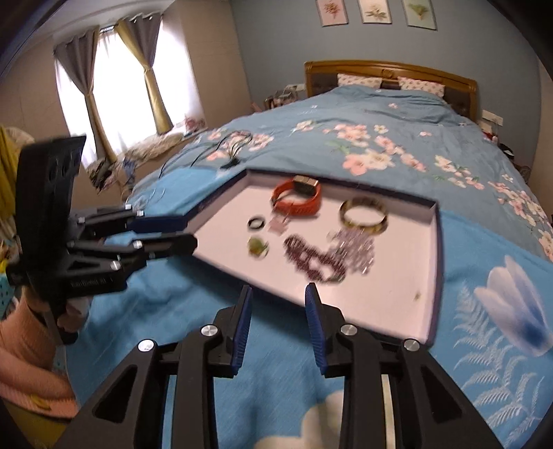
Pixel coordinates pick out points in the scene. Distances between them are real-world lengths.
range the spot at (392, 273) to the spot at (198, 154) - 91 cm
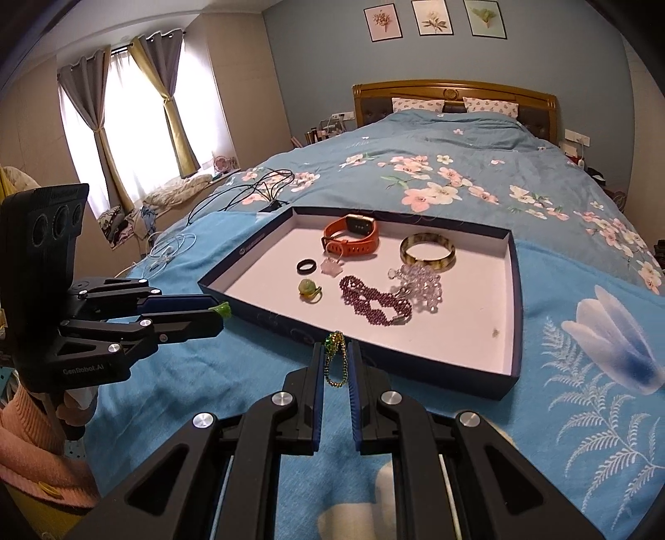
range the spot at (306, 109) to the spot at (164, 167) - 161 cm
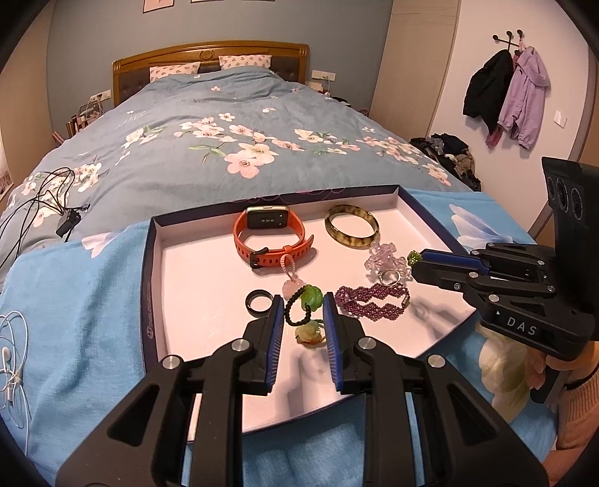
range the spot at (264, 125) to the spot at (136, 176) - 52 cm
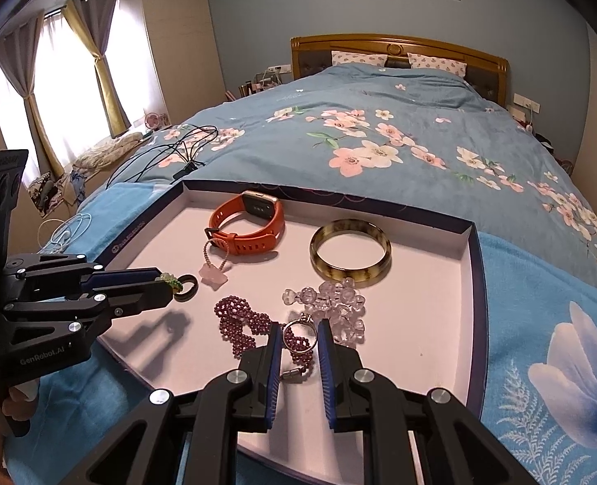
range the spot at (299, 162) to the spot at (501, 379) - 42 cm
